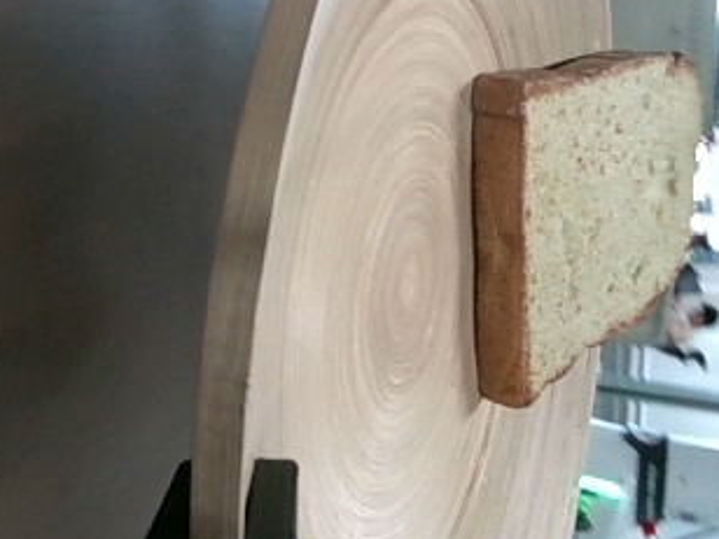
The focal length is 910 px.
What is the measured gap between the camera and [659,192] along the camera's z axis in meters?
0.36

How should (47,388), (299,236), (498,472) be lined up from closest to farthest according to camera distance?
(299,236), (47,388), (498,472)

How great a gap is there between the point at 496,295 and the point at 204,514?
0.19 metres

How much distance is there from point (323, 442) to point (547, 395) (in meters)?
0.16

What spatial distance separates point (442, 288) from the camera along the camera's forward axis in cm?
28.6

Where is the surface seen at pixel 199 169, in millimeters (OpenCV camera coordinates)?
(-52, -33, 289)

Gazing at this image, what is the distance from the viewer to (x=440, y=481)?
11.56 inches

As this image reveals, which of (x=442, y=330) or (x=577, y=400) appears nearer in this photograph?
(x=442, y=330)

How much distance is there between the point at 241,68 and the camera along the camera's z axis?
31.0 cm

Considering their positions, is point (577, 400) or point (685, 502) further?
point (685, 502)

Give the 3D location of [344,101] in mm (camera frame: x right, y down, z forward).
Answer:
(-4, -40, 212)

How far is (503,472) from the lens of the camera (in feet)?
1.10

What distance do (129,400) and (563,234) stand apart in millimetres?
154

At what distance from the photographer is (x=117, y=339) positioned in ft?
0.84

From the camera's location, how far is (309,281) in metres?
0.21

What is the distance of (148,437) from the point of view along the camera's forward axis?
0.28 m

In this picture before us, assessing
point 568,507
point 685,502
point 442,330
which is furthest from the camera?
point 685,502

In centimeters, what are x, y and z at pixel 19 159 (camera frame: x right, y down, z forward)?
(-8.0, -2.6, 20.7)

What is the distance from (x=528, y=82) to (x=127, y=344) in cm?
14.6

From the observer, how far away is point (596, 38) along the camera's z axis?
1.149 ft

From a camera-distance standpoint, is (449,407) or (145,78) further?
(449,407)

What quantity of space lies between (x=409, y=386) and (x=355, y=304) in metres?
0.05

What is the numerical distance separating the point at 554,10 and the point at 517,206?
0.247 ft
